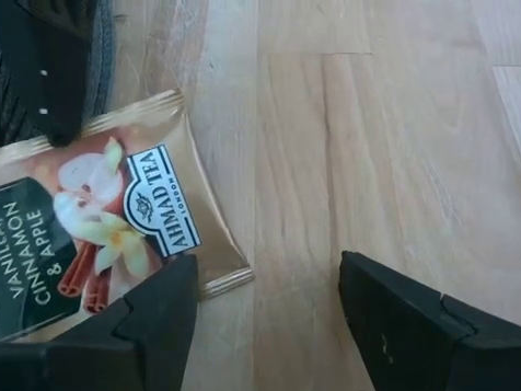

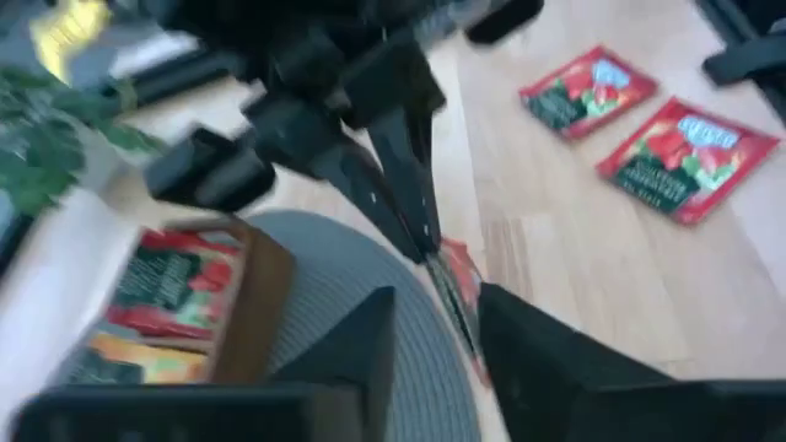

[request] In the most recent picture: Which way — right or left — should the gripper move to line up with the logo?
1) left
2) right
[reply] 2
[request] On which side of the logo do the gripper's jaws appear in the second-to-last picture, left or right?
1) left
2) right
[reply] 2
